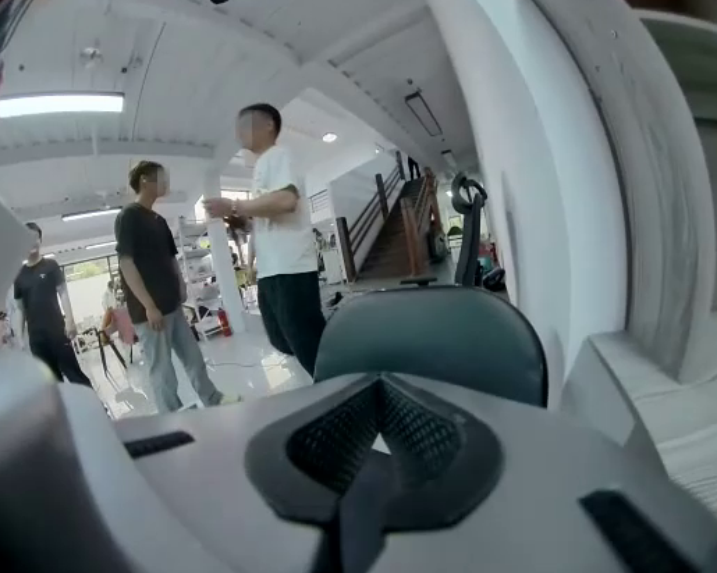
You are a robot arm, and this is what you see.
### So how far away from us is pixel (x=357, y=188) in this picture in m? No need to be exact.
Roughly 4.4 m

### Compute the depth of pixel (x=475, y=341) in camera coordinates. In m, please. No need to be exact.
Roughly 0.3 m

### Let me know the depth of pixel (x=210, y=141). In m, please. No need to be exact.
Roughly 2.3 m

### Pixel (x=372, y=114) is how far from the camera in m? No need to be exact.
Roughly 2.3 m

